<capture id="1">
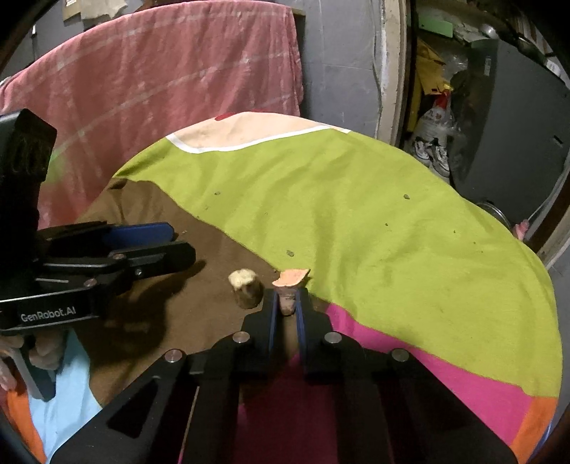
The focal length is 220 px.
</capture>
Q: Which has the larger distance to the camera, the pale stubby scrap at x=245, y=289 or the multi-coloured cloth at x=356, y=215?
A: Depth comparison of the pale stubby scrap at x=245, y=289 and the multi-coloured cloth at x=356, y=215: the farther is the multi-coloured cloth.
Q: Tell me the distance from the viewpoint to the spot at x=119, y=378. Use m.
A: The distance from the camera to the spot at x=119, y=378 is 0.082 m.
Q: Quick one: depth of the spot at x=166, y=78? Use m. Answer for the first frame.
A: The distance from the camera to the spot at x=166, y=78 comes out to 0.220 m.
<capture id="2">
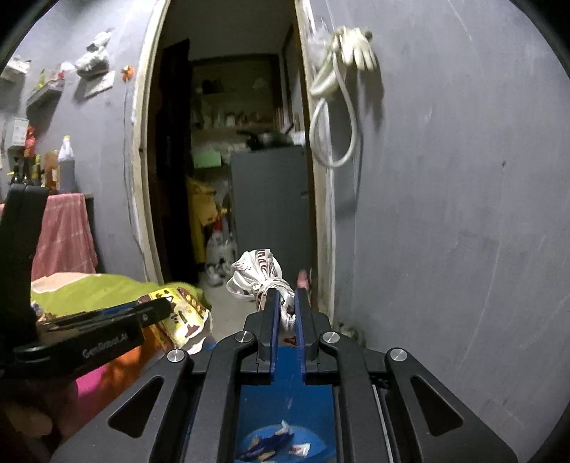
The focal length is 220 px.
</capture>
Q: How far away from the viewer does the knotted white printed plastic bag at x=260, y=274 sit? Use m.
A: From where the picture was taken, the knotted white printed plastic bag at x=260, y=274 is about 0.156 m away.
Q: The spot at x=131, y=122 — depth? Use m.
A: The spot at x=131, y=122 appears at a camera distance of 0.609 m.
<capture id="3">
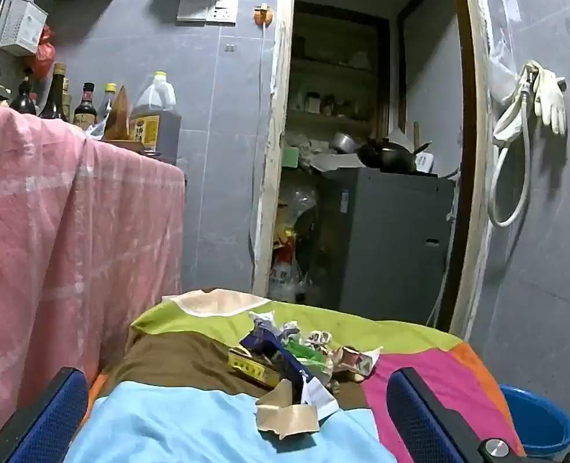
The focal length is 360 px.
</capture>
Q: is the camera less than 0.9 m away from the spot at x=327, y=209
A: no
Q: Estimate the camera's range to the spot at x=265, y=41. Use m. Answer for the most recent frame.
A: The distance from the camera to the spot at x=265, y=41 comes out to 0.912 m.
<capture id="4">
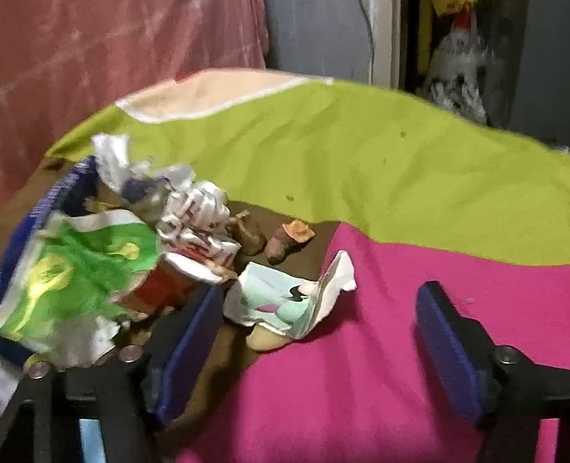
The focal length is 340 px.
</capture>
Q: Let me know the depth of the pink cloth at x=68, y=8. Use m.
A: From the viewpoint of this photo, the pink cloth at x=68, y=8 is 0.246 m away.
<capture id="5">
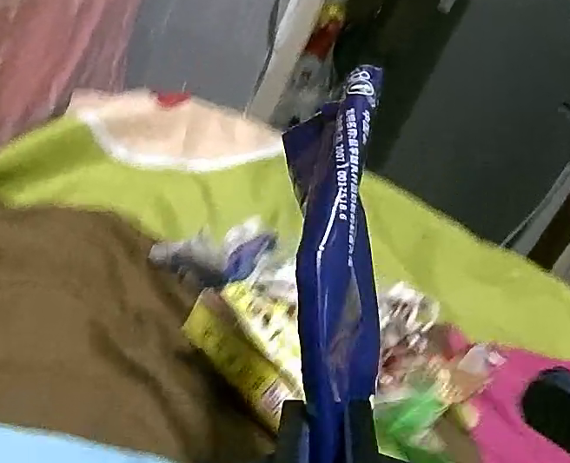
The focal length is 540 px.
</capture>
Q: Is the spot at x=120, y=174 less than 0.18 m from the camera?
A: no
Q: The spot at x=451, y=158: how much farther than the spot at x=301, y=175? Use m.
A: Behind the spot at x=301, y=175, at a greater camera distance, sits the spot at x=451, y=158, by 1.101 m.
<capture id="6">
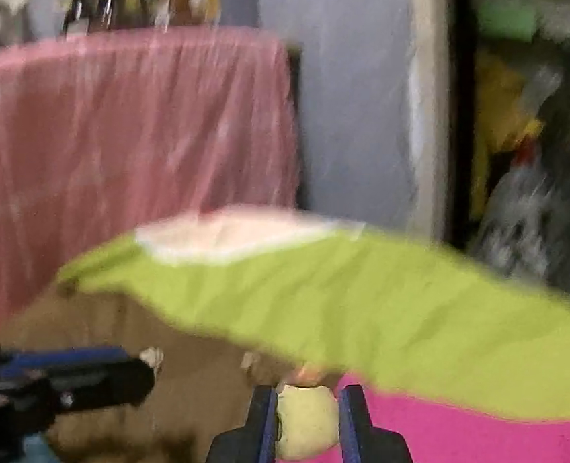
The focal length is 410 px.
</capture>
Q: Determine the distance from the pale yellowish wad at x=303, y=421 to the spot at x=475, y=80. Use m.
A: The pale yellowish wad at x=303, y=421 and the spot at x=475, y=80 are 1.570 m apart.
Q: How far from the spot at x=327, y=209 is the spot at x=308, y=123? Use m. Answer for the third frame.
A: Between the spot at x=308, y=123 and the spot at x=327, y=209, the distance is 0.817 m.
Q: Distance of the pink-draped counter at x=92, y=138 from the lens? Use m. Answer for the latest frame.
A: The camera sees the pink-draped counter at x=92, y=138 at a depth of 0.391 m.
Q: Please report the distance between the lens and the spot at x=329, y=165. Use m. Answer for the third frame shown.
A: Judging by eye, the spot at x=329, y=165 is 2.146 m from the camera.
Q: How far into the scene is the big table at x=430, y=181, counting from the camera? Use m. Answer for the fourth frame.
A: The depth at the big table at x=430, y=181 is 0.200 m.
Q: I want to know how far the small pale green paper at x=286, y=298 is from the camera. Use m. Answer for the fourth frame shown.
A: The camera sees the small pale green paper at x=286, y=298 at a depth of 0.152 m.
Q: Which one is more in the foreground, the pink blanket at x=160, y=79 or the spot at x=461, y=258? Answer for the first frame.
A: For the pink blanket at x=160, y=79 versus the spot at x=461, y=258, closer to the camera is the spot at x=461, y=258.
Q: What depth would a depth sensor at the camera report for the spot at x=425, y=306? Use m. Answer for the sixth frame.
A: Seen from the camera, the spot at x=425, y=306 lies at a depth of 0.282 m.
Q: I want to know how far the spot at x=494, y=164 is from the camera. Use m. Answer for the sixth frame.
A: The spot at x=494, y=164 is at a depth of 1.463 m.
